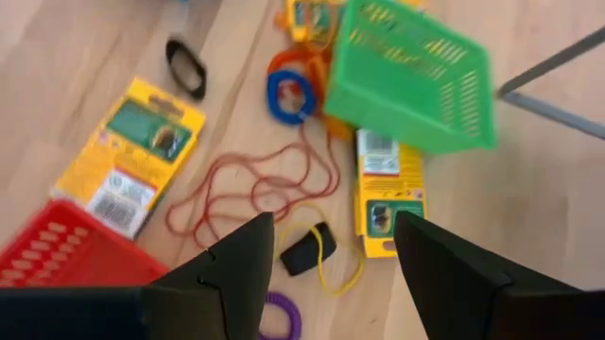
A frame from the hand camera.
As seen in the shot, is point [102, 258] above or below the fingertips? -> Below
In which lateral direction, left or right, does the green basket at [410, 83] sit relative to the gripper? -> Right
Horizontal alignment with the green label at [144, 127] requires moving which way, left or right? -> Left
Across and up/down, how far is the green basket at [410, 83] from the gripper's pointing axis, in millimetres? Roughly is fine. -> Right 103 millimetres; up 29 millimetres
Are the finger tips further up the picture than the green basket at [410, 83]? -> No
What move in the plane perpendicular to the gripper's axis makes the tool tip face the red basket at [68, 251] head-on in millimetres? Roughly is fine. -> Left 185 millimetres; down 78 millimetres
